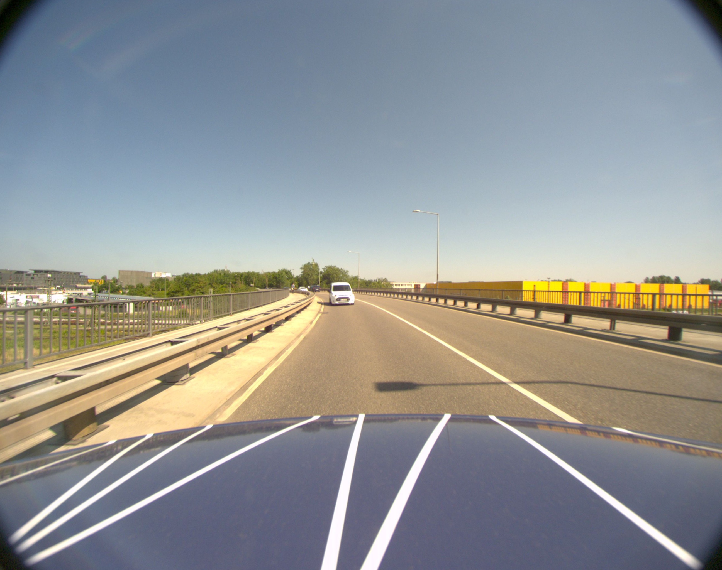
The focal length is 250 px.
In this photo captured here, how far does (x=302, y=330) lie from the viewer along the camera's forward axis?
9148mm

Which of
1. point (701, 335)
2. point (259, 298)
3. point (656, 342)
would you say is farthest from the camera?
point (259, 298)

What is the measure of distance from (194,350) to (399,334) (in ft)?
20.1

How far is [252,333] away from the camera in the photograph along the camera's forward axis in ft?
19.1

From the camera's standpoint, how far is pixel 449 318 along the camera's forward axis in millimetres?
12309

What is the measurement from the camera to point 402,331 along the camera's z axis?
9075mm

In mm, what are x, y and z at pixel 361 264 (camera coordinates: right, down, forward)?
(-111, -4967, 53301)

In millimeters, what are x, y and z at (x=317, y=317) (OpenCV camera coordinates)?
(-2328, 1533, 13264)

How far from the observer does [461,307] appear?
16396 mm

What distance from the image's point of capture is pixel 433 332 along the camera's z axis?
8.84 meters

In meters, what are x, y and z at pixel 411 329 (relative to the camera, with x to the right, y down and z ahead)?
(1.83, 1.54, 9.47)

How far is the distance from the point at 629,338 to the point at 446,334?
478 centimetres

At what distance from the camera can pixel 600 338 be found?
6.97 meters

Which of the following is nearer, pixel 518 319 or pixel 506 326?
pixel 506 326

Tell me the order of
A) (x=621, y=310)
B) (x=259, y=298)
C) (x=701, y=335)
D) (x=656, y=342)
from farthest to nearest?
(x=259, y=298), (x=621, y=310), (x=656, y=342), (x=701, y=335)

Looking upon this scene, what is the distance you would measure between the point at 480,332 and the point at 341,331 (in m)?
4.79

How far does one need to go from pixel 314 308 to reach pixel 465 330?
1055cm

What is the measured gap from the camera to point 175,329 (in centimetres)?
755

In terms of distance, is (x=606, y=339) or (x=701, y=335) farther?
(x=606, y=339)

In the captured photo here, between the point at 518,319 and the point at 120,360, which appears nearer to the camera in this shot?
the point at 120,360

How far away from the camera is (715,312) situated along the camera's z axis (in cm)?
680

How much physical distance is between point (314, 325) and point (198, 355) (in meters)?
6.94

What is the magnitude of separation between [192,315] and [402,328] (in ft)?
23.7
